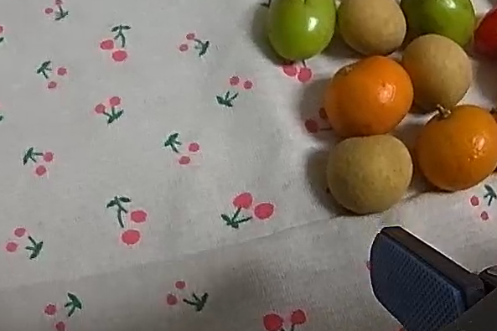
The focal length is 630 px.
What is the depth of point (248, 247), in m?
0.208
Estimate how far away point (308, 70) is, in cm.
24.6
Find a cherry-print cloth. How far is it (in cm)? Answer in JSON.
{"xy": [54, 75], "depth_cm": 25.6}
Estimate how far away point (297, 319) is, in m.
0.192
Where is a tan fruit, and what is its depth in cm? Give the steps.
Location: (366, 170)
Edges: (369, 136), (369, 214)
Apparent span = 214 - 136 = 78 px
Physical span: about 2.6 cm
Distance from the camera = focal length * physical span / apparent span = 630 * 2.6 / 78 = 21.0 cm
